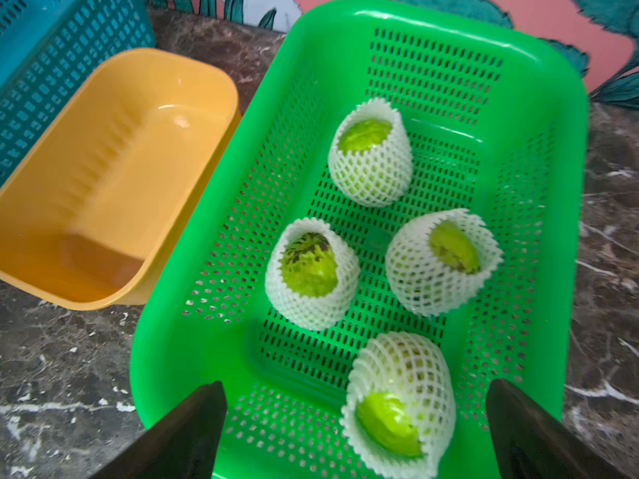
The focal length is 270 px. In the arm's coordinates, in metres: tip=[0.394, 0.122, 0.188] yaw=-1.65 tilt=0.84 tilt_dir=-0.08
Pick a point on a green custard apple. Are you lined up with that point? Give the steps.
Green custard apple: at (307, 264)
Spot straight below the gripper: (351, 379)
Error right in the image ≈ -0.034 m
Error up in the image ≈ 0.072 m
Image right, in the arm's axes = (cos(yaw), sin(yaw)) = (cos(-1.65), sin(-1.65)) = (-0.079, -0.997)
Image up, in the arm's axes = (-sin(yaw), cos(yaw)) = (0.997, -0.079)
Move = error right × image right + error up × image up = -0.034 × (-0.079, -0.997) + 0.072 × (0.997, -0.079) = (0.074, 0.028) m
Goal = tip + move = (0.394, 0.122) + (0.074, 0.028) = (0.468, 0.150) m
Length of the move = √(0.074² + 0.028²) = 0.079 m
Lined up (within 0.02 m)? 0.079 ≥ 0.02, so no
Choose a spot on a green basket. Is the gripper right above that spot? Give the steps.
Green basket: at (487, 94)
Spot straight below the gripper: (351, 379)
Error right in the image ≈ 0.140 m
Error up in the image ≈ 0.252 m
Image right, in the arm's axes = (cos(yaw), sin(yaw)) = (cos(-1.65), sin(-1.65)) = (-0.079, -0.997)
Image up, in the arm's axes = (-sin(yaw), cos(yaw)) = (0.997, -0.079)
Move = error right × image right + error up × image up = 0.140 × (-0.079, -0.997) + 0.252 × (0.997, -0.079) = (0.240, -0.159) m
Goal = tip + move = (0.394, 0.122) + (0.240, -0.159) = (0.634, -0.037) m
Length of the move = √(0.240² + (-0.159)²) = 0.288 m
Lined up (within 0.02 m)? 0.288 ≥ 0.02, so no
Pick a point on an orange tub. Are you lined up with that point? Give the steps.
Orange tub: at (84, 221)
Spot straight below the gripper: (351, 379)
Error right in the image ≈ -0.295 m
Error up in the image ≈ 0.139 m
Image right, in the arm's axes = (cos(yaw), sin(yaw)) = (cos(-1.65), sin(-1.65)) = (-0.079, -0.997)
Image up, in the arm's axes = (-sin(yaw), cos(yaw)) = (0.997, -0.079)
Move = error right × image right + error up × image up = -0.295 × (-0.079, -0.997) + 0.139 × (0.997, -0.079) = (0.162, 0.283) m
Goal = tip + move = (0.394, 0.122) + (0.162, 0.283) = (0.556, 0.405) m
Length of the move = √(0.162² + 0.283²) = 0.326 m
Lined up (within 0.02 m)? 0.326 ≥ 0.02, so no
